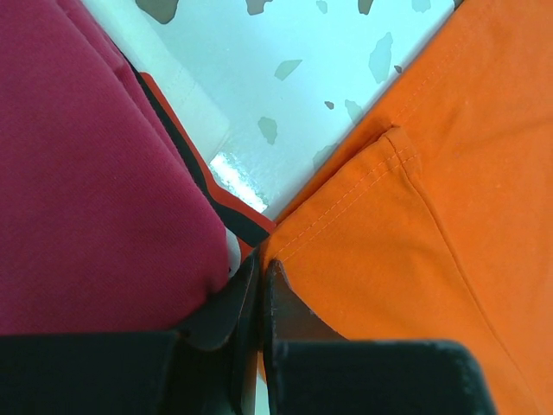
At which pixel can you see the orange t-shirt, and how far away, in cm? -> (415, 216), 17.4 cm
